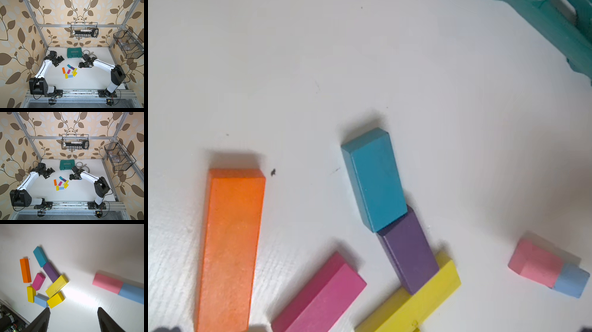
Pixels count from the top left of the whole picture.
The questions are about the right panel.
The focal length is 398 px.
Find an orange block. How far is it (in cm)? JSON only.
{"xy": [230, 255], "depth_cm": 21.8}
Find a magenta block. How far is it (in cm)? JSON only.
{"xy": [318, 305], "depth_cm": 25.7}
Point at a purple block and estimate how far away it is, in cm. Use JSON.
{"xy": [407, 249], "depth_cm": 28.8}
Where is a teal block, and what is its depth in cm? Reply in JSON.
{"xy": [372, 179], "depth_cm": 25.7}
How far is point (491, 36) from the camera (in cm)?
29.9
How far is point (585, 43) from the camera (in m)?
0.300
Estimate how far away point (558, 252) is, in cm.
40.8
